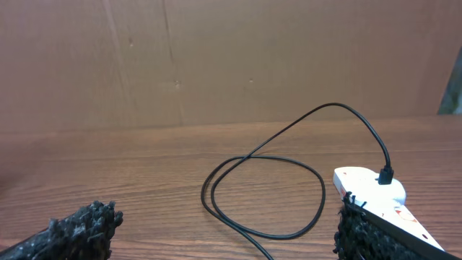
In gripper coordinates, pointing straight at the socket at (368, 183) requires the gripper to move down.
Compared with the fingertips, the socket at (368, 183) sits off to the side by 7.0 in right.
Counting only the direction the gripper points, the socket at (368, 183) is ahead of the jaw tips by 6.8 in.
